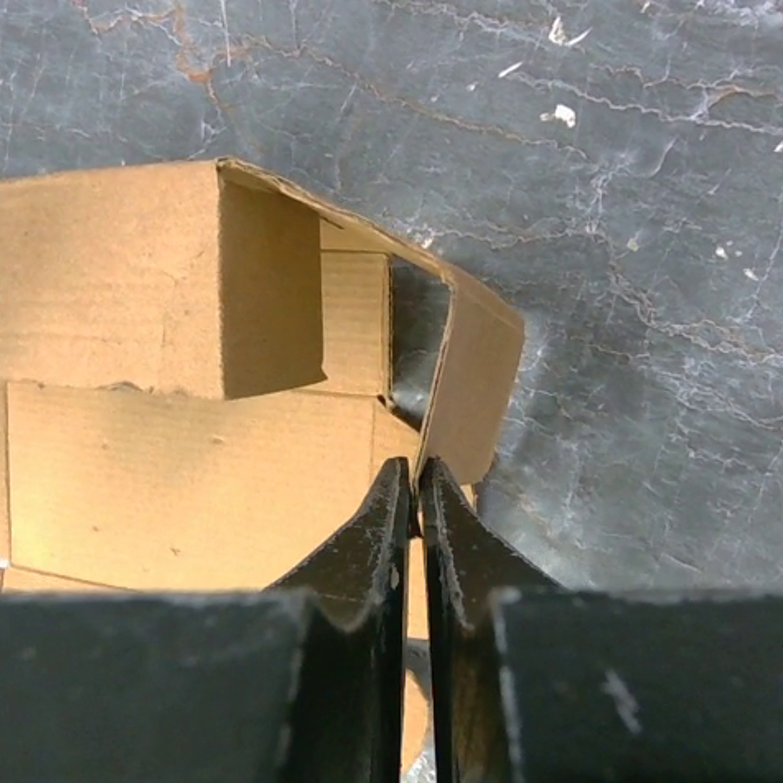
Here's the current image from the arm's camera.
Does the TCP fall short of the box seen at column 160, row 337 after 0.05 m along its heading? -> No
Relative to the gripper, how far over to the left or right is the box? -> Left 0.056 m
